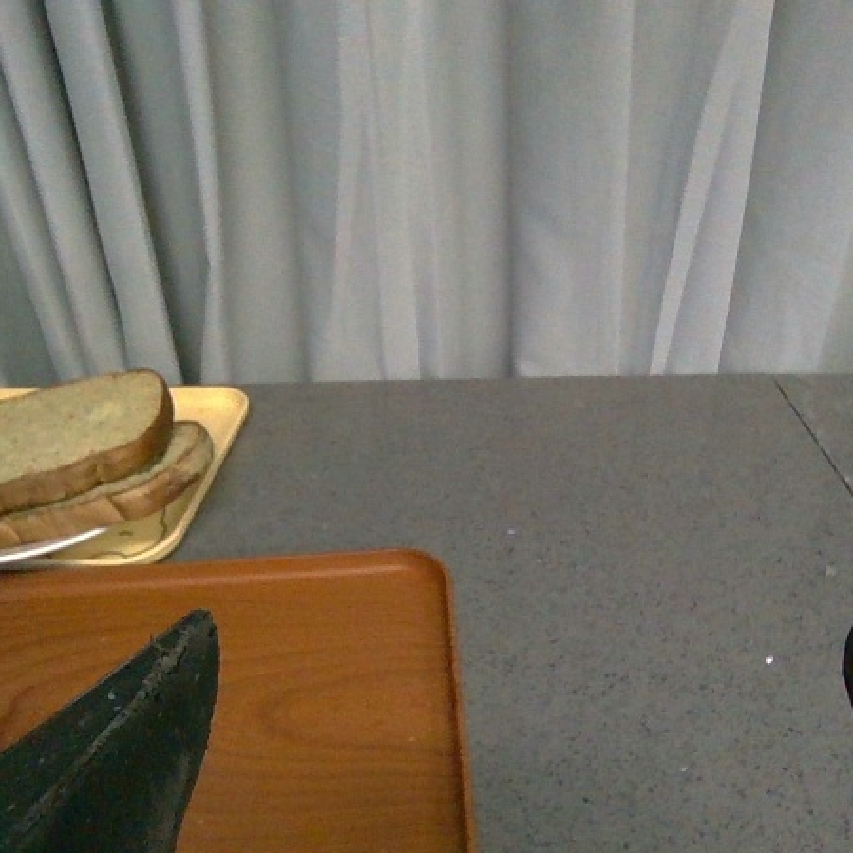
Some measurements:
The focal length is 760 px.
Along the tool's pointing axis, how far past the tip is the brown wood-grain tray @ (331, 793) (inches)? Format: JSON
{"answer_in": 5.8}
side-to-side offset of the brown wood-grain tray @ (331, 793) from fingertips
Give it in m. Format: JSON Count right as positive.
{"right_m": -0.071}
